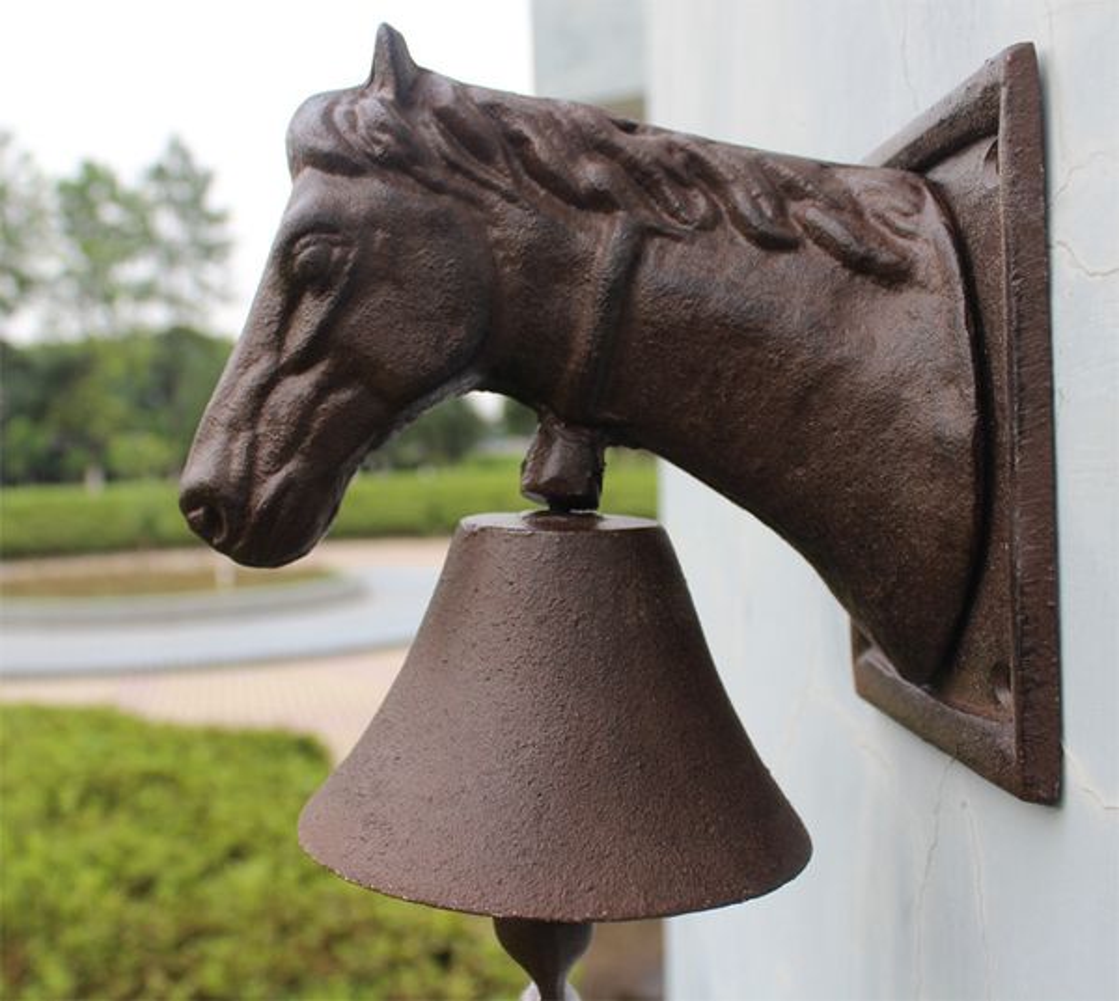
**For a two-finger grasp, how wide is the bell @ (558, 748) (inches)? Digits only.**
3.9

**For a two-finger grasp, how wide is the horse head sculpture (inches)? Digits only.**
3.3

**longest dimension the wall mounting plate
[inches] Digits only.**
6.3

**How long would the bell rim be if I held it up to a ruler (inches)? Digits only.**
4.0

